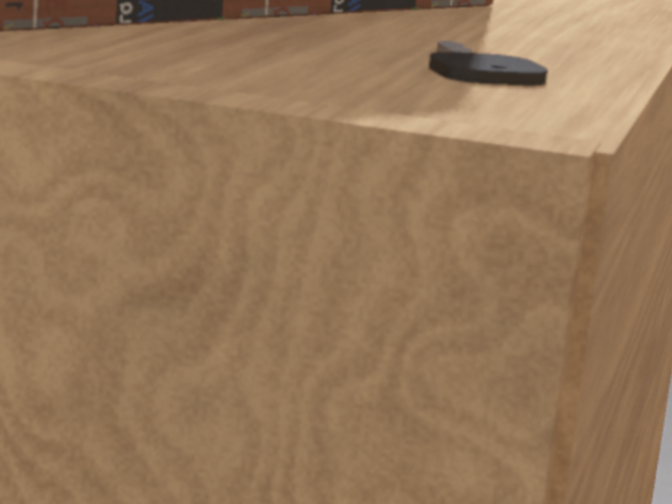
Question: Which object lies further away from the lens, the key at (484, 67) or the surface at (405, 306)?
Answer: key at (484, 67)

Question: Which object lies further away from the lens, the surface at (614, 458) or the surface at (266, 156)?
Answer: surface at (614, 458)

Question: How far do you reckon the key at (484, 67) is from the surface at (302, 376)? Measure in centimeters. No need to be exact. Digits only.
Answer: 10

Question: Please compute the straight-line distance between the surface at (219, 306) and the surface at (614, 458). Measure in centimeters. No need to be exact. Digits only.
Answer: 17

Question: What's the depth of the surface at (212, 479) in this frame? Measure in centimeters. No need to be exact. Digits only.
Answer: 37

